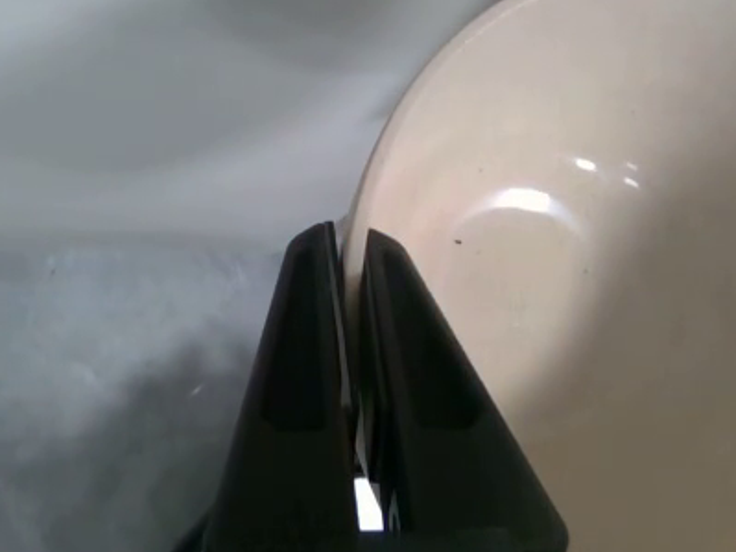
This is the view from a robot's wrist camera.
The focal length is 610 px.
<question>How far does the camera sit from pixel column 663, row 436?</question>
<answer>7.4 inches</answer>
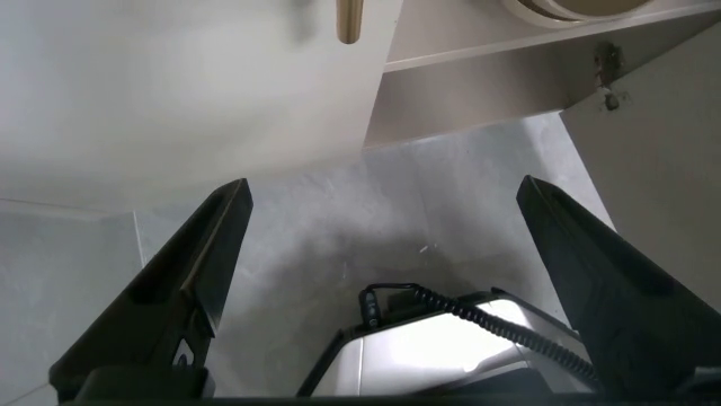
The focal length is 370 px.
<question>How far does the camera sit from pixel column 685, row 58?</question>
<answer>17.4 inches</answer>
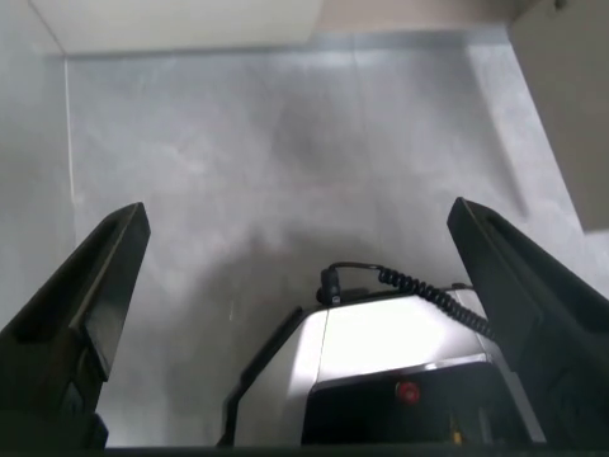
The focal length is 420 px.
<question>How far does the camera sit from pixel column 437, row 244?</question>
<answer>33.5 inches</answer>
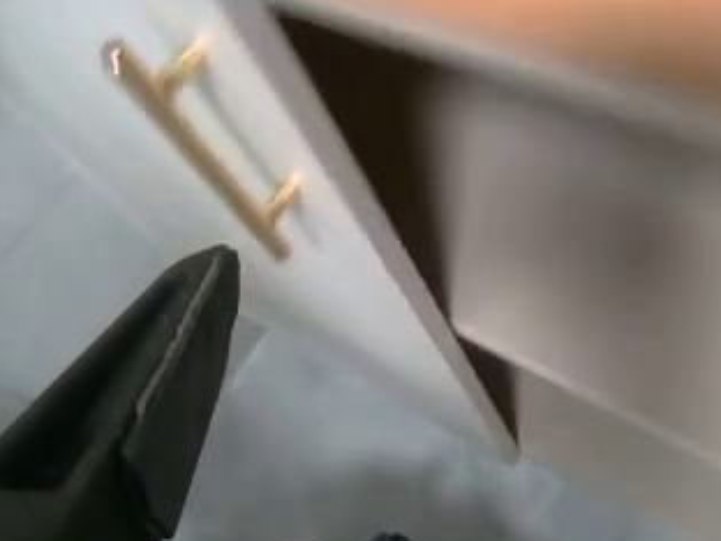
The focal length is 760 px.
<question>How far does the camera sit from pixel column 243, row 468?</question>
<answer>41.0 inches</answer>
